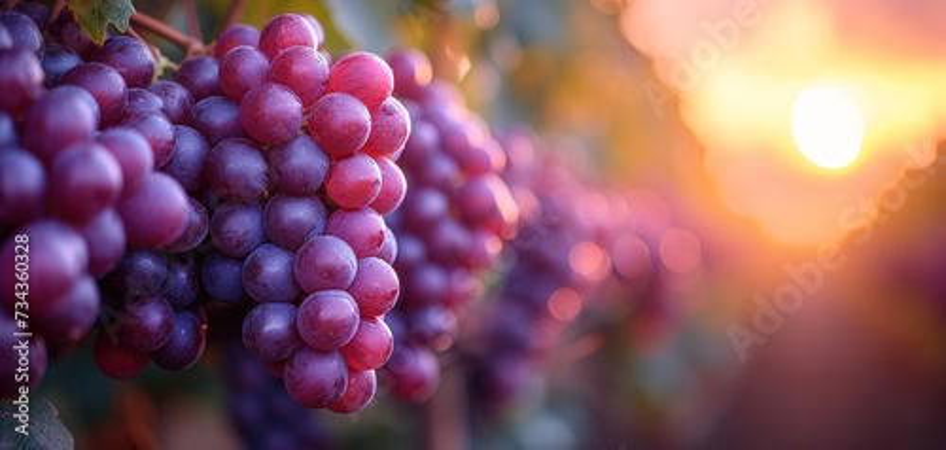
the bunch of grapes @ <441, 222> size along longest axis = 13.6 cm
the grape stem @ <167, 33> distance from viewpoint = 46.3 cm
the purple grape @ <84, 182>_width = 1.9 cm
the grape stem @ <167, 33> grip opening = 0.4 cm
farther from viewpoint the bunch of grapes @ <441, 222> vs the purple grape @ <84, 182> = the bunch of grapes
